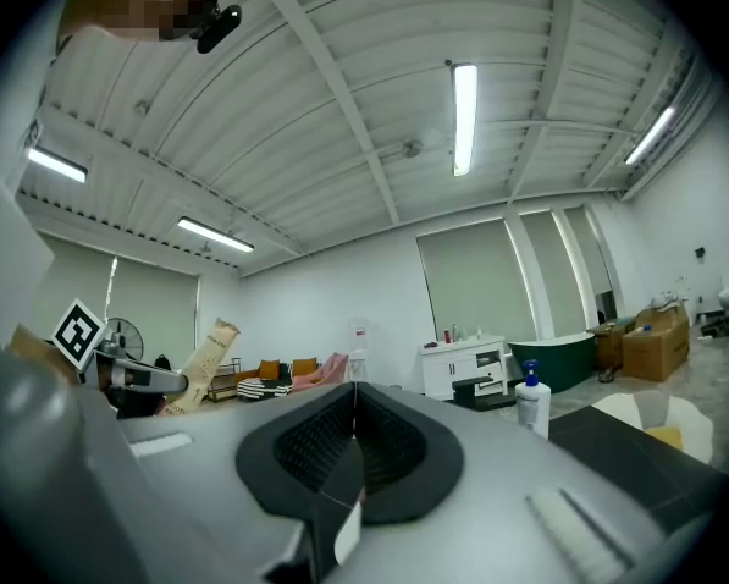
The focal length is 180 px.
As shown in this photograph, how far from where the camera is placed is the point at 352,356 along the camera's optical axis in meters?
2.440

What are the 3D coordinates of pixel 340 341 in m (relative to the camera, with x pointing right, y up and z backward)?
(-0.393, -0.801, -2.898)

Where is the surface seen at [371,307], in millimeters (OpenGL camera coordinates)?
(114, -237, -2851)

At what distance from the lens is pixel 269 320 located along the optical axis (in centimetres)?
345.5

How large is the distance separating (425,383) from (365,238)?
239.7 centimetres

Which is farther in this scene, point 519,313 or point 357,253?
point 357,253

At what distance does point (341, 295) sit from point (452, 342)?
185.1 cm

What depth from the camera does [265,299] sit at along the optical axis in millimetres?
3586

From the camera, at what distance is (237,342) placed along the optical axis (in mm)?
3507

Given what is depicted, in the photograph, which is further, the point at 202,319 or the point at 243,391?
the point at 202,319

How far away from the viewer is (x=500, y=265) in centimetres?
243.1

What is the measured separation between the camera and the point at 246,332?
361.2 centimetres

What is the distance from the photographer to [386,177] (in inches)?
80.59

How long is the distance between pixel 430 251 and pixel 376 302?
1.174m

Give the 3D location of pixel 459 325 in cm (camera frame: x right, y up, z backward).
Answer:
(136.2, -47.4, -245.7)

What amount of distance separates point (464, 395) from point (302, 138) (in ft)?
6.908

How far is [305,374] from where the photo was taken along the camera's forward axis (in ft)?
9.067

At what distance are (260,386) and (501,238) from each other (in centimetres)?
448.2

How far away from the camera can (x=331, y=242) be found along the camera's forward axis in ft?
10.120

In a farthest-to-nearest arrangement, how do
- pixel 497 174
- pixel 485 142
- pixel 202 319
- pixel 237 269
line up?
1. pixel 237 269
2. pixel 202 319
3. pixel 497 174
4. pixel 485 142

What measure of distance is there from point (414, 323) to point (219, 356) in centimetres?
259.4

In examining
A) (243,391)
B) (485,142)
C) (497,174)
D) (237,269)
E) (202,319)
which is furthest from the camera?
(237,269)

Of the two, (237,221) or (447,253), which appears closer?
(237,221)
